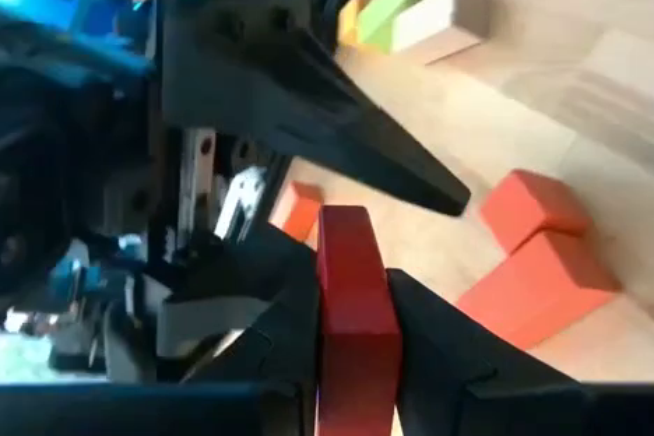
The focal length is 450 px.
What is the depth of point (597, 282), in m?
0.182
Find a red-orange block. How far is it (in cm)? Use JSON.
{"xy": [551, 284], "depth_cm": 18.3}
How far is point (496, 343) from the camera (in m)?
0.066
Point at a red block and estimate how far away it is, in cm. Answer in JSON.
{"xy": [531, 204], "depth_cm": 19.8}
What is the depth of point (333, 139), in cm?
11.0
